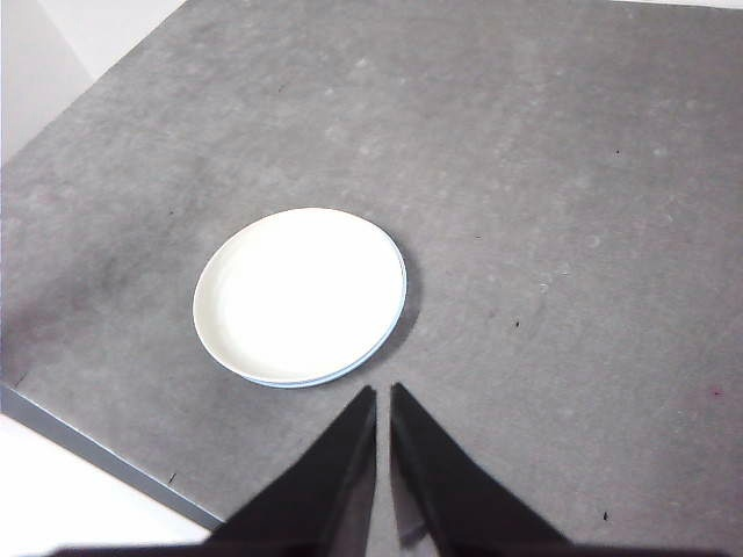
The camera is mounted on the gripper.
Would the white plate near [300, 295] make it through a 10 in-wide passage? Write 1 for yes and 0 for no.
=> 1
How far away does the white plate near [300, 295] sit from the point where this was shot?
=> approximately 521 mm
